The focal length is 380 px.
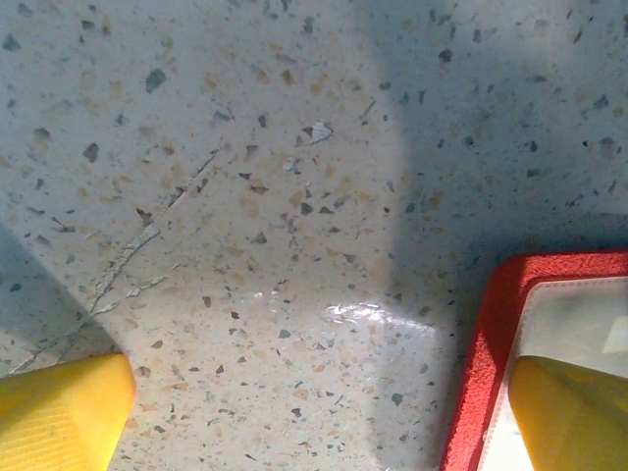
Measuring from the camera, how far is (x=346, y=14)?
68 millimetres

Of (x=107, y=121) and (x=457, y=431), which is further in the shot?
(x=457, y=431)

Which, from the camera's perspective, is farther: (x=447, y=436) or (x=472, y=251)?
(x=447, y=436)

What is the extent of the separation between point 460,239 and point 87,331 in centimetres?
8.9

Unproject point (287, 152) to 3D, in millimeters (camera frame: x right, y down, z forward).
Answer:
(-5, -16, 76)

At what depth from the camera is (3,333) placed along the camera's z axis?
8.6 centimetres

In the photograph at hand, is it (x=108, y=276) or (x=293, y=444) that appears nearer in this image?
(x=108, y=276)

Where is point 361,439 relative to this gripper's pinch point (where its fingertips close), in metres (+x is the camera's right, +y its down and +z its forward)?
(0.013, 0.025, 0.017)

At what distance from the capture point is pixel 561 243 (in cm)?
9.1

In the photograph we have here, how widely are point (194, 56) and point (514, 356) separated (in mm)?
100

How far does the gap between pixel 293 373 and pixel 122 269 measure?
0.160ft

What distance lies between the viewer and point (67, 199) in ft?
0.249

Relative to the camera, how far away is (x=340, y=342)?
0.096m

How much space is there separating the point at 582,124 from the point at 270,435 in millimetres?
108

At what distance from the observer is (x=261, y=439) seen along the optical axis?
0.349 feet

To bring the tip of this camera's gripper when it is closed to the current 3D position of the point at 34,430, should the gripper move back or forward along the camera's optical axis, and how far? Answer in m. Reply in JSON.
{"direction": "back", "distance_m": 0.030}

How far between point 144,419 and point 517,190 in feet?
0.355

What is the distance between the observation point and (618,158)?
83 mm

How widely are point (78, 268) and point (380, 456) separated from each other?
3.85 inches

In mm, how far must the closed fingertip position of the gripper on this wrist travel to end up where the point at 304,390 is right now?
11

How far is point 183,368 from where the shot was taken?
95 millimetres

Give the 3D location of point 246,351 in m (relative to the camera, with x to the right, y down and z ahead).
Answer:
(-0.017, 0.029, 0.094)

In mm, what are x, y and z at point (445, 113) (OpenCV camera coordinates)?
(26, -24, 76)

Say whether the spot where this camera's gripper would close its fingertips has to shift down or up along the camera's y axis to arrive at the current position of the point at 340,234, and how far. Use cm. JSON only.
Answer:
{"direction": "up", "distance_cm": 3.4}

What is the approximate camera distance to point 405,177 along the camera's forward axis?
0.265 ft
